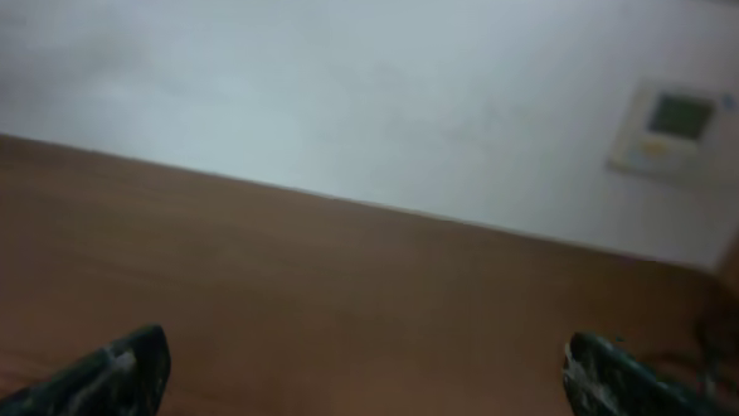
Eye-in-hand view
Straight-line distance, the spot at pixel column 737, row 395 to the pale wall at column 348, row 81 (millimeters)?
563 millimeters
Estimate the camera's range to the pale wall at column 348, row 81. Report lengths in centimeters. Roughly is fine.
57 centimeters
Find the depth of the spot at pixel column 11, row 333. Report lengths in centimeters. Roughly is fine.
31 centimeters
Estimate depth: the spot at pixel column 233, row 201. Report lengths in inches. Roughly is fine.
23 inches
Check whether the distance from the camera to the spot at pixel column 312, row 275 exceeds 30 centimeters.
yes
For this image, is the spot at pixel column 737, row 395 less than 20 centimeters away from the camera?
no
